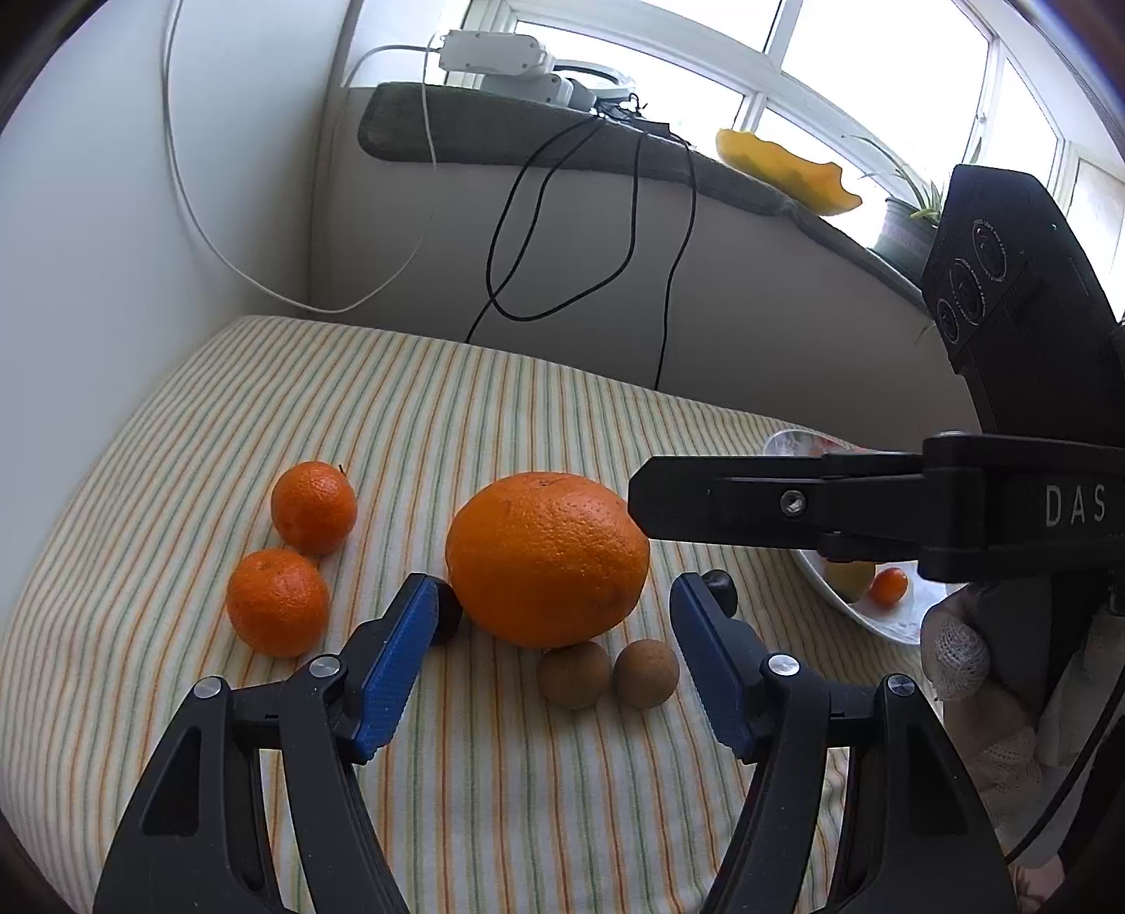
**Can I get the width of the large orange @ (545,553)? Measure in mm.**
My estimate is 67 millimeters.

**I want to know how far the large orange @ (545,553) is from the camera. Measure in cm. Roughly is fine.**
Approximately 13 centimeters.

